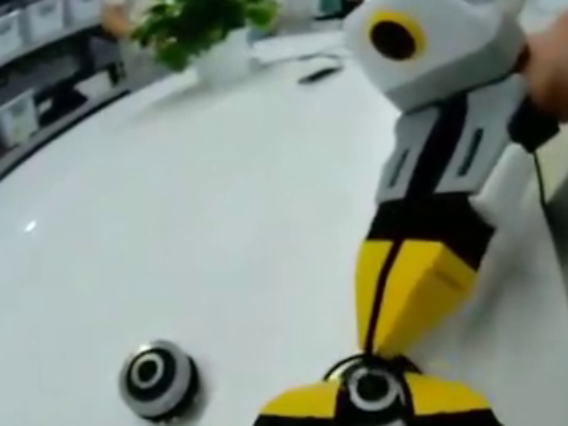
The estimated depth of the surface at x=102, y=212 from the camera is 0.347 m.
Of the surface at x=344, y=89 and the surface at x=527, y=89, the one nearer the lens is the surface at x=527, y=89.
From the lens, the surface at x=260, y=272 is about 0.213 m away.
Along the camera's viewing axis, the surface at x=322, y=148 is 0.344 m out.
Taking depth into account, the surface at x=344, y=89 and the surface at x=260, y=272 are 0.416 m apart.
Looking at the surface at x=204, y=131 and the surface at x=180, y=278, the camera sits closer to the surface at x=180, y=278.
